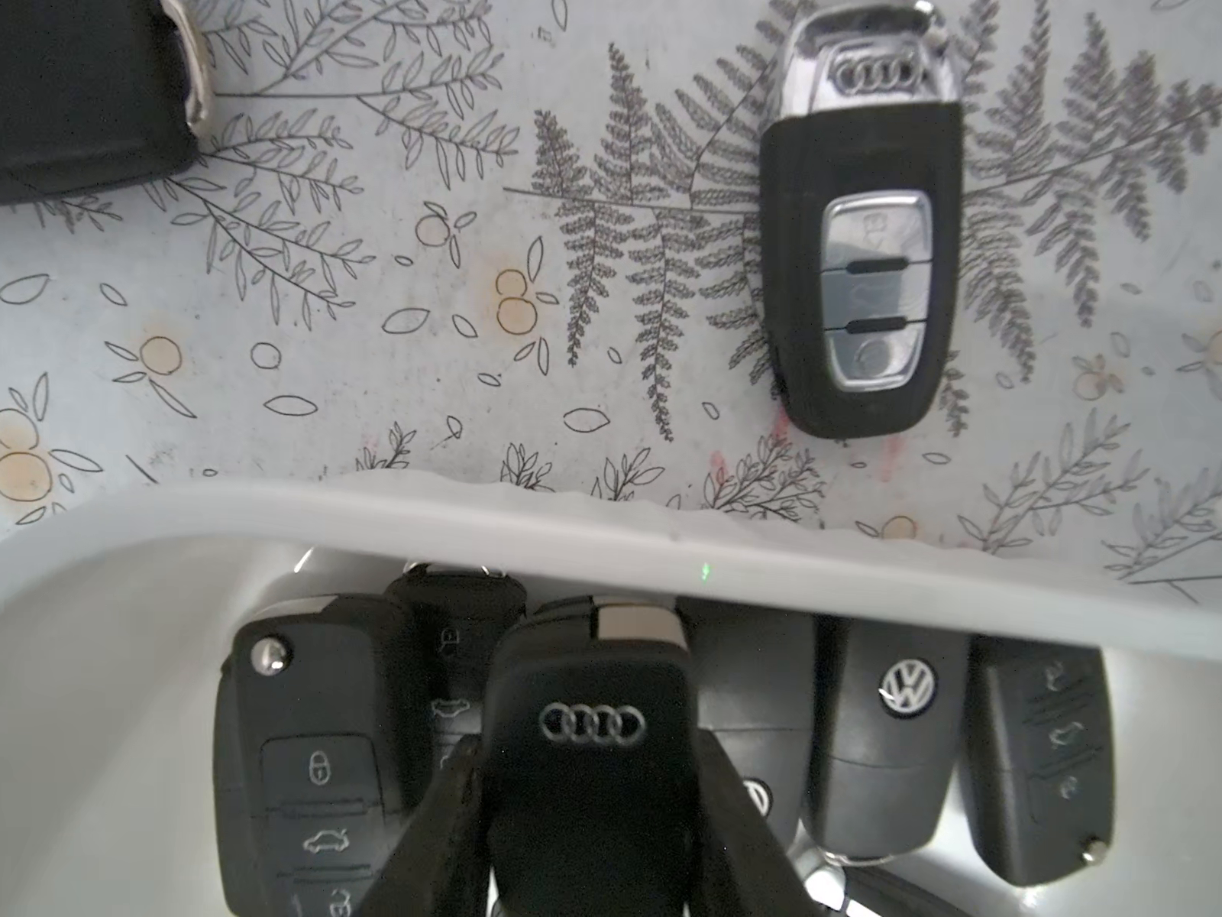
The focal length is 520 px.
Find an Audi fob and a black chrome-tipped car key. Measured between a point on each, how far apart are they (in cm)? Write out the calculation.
Audi fob: at (862, 116), depth ≈ 9.8 cm
Black chrome-tipped car key: at (887, 670), depth ≈ 11.4 cm
Gap in the image plane ≈ 10.6 cm
Depth gap = 11.4 − 9.8 = 1.6 cm
Straight-line distance = √(gap in the image plane² + depth gap²) = √(10.6² + 1.6²) = 10.7 cm
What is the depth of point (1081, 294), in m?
0.12
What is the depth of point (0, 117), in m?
0.09
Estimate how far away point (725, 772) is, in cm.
8.0
